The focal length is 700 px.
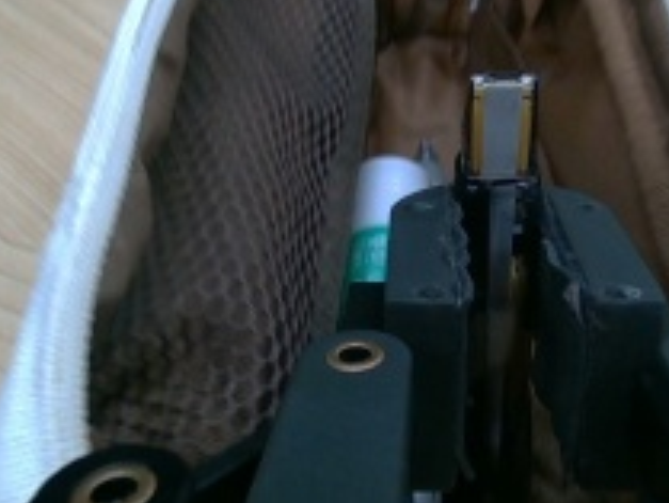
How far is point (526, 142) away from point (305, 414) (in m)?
0.05

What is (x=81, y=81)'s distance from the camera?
279 mm

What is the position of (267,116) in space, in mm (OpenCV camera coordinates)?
(-14, -30, 155)

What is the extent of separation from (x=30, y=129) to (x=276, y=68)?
140mm

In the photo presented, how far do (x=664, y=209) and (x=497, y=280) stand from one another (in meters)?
0.04

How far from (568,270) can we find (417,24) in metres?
0.20

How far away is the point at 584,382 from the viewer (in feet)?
0.25

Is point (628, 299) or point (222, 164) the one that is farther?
point (222, 164)

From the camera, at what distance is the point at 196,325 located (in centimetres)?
12.9

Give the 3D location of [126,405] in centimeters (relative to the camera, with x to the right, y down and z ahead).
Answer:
(-2.8, 2.1, 10.1)

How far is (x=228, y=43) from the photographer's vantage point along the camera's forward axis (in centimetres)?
15.7

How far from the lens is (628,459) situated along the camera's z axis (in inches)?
3.06

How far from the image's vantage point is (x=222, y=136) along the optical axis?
5.80 inches

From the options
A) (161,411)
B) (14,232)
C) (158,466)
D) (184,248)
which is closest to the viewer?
(158,466)

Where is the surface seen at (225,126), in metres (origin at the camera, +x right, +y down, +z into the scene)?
(-0.022, -0.026, 0.149)

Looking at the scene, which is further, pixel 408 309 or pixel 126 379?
pixel 126 379

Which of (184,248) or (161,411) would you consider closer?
(161,411)

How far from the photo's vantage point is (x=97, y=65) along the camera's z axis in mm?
285

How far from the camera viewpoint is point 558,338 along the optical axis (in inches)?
3.28

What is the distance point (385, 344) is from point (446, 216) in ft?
0.10

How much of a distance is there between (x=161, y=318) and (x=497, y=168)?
0.07 metres

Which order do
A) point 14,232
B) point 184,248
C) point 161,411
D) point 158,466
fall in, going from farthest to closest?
1. point 14,232
2. point 184,248
3. point 161,411
4. point 158,466

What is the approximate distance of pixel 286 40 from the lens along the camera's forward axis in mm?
167
